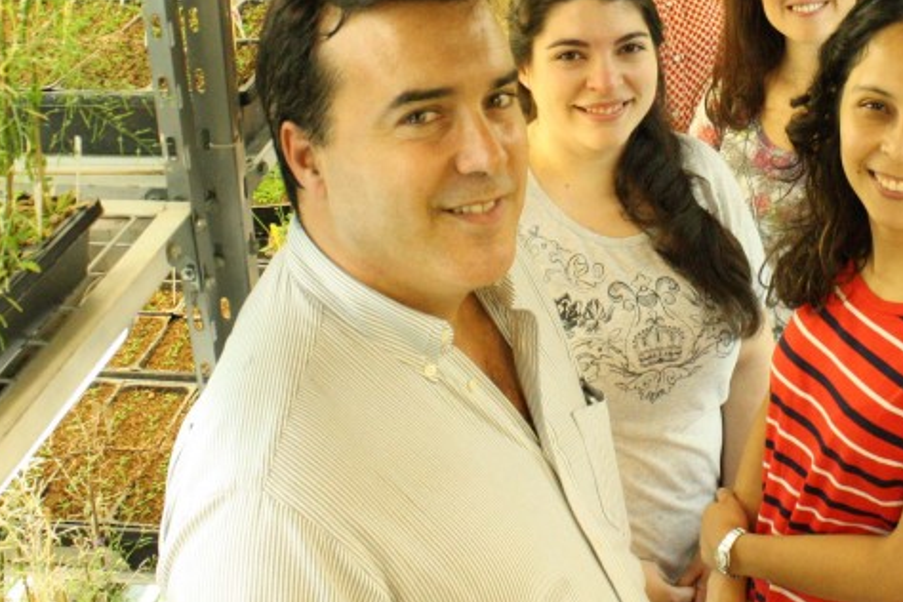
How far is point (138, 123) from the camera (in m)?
1.919
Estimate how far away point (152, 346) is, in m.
2.623
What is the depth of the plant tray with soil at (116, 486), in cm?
229.5
